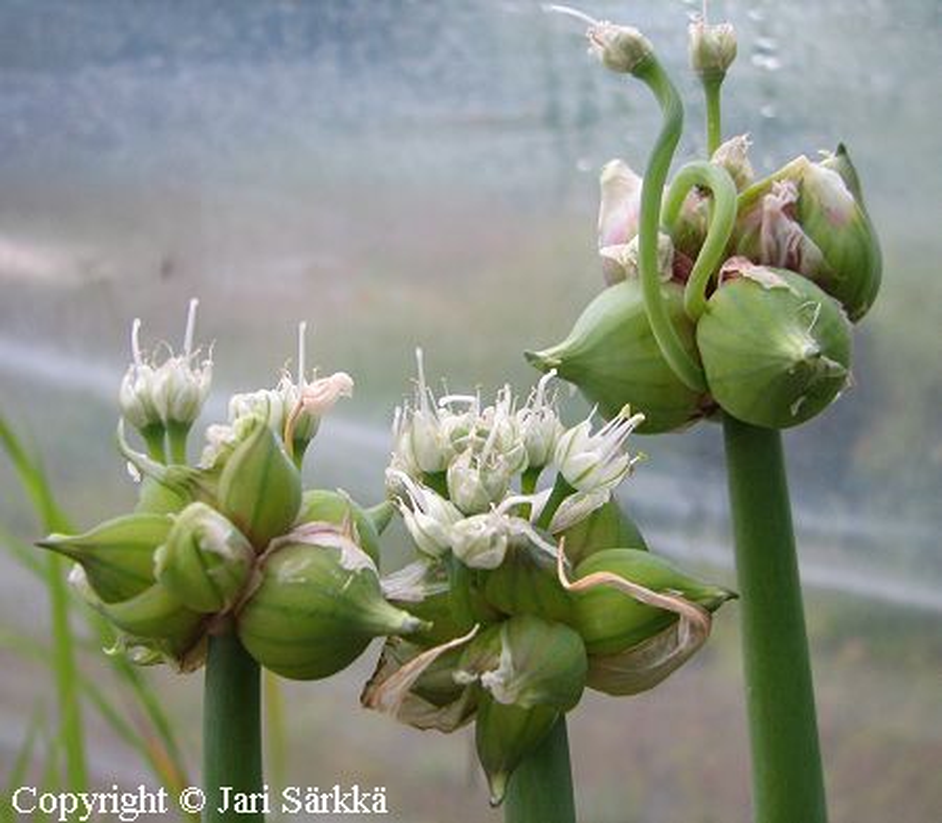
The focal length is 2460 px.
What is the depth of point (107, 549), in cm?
30.8
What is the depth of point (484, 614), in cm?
32.0
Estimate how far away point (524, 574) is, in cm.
31.4
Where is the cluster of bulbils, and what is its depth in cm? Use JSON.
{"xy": [522, 574], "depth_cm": 31.4}
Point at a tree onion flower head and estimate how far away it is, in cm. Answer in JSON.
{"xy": [166, 384], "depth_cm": 32.6}
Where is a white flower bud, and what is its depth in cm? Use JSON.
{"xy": [597, 453], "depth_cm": 32.4}
